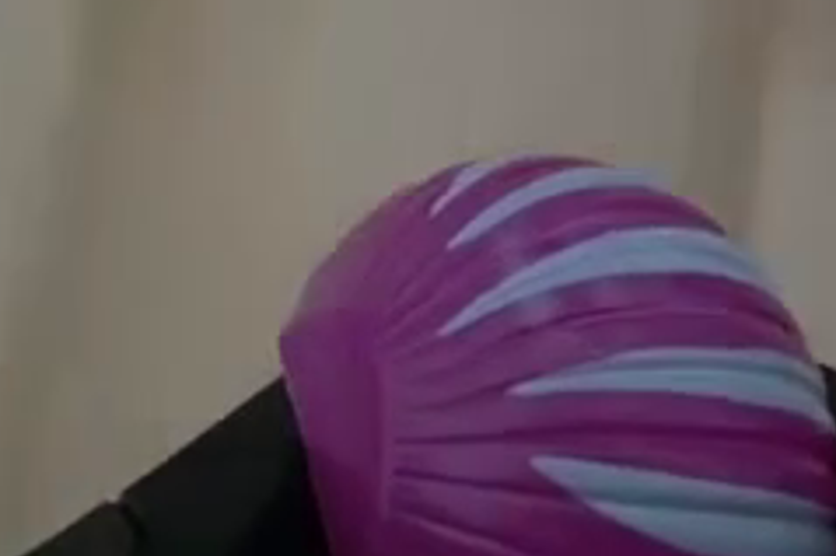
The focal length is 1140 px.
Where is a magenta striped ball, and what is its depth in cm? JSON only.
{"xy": [568, 424], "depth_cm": 8.0}
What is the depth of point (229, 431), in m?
0.09
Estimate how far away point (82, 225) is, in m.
0.23
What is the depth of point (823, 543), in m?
0.08
